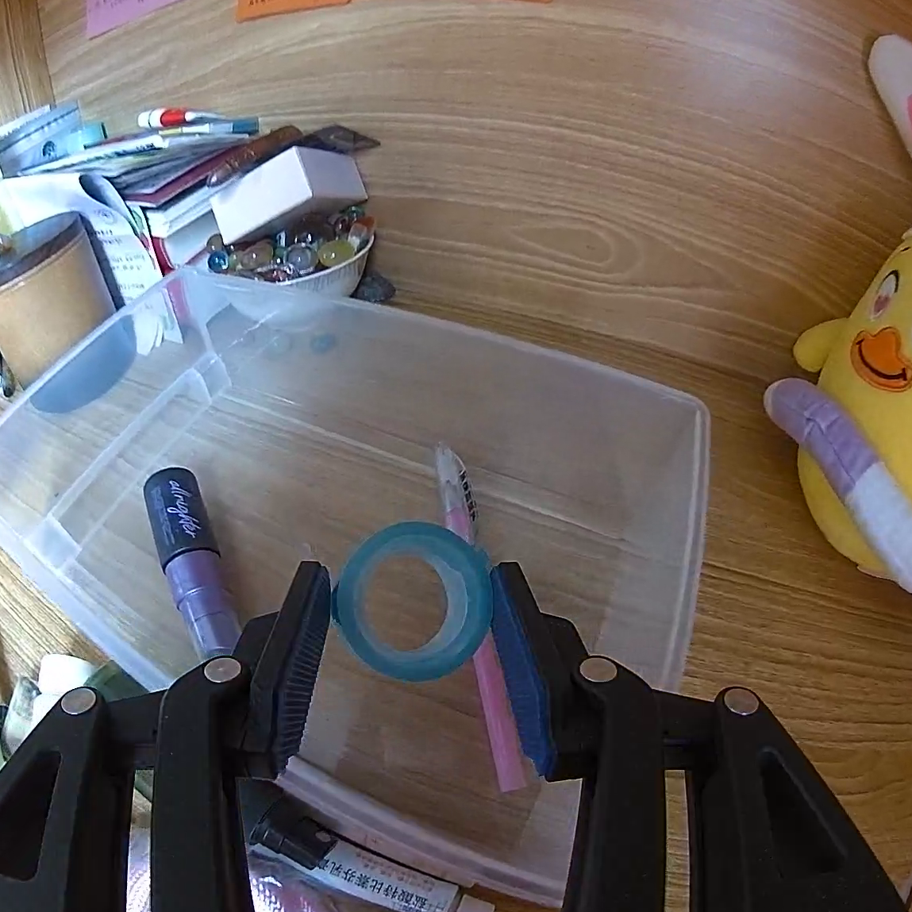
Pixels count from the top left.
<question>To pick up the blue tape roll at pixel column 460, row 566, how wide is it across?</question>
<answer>approximately 3.7 centimeters</answer>
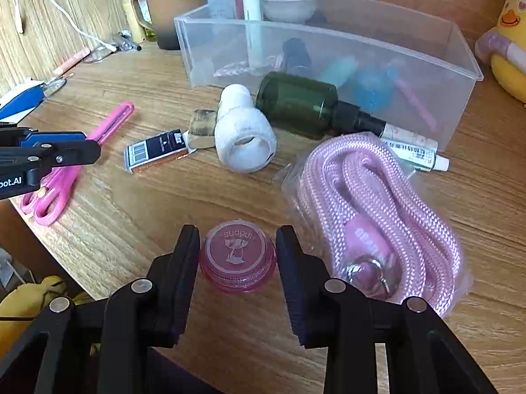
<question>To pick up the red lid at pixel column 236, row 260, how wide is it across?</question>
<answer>approximately 3.0 centimeters</answer>
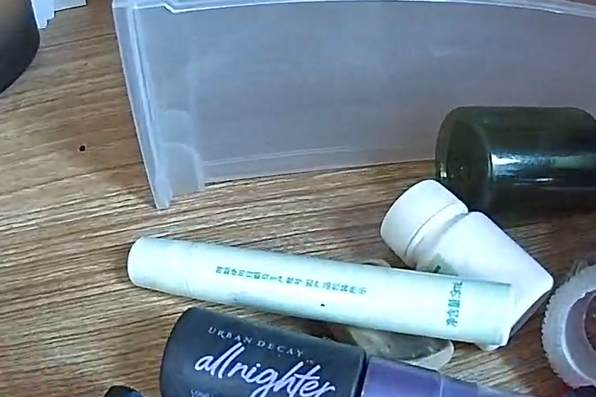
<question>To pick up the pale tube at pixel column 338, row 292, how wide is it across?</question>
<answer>approximately 1.5 centimeters</answer>
